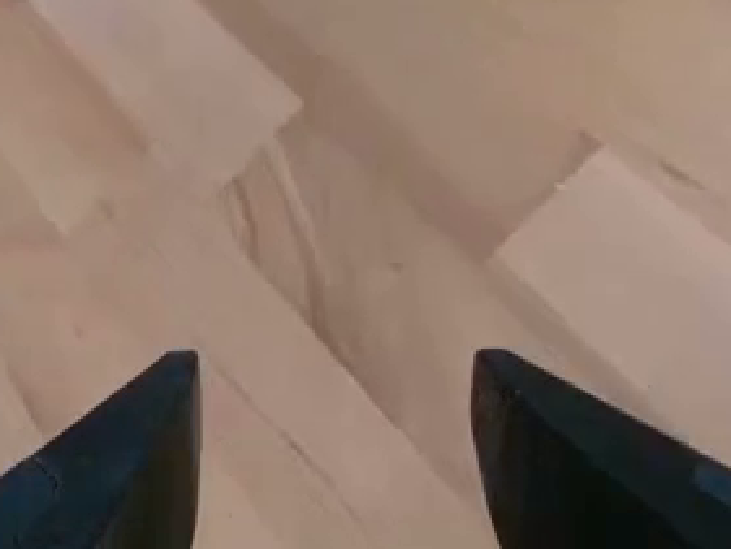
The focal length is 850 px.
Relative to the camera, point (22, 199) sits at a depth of 0.298 meters.
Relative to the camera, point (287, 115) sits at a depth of 0.267 meters.
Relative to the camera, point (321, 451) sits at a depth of 0.240 meters.
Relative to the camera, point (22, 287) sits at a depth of 0.289 meters.
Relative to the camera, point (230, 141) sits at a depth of 0.273 meters.
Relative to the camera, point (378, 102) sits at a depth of 0.257 meters.
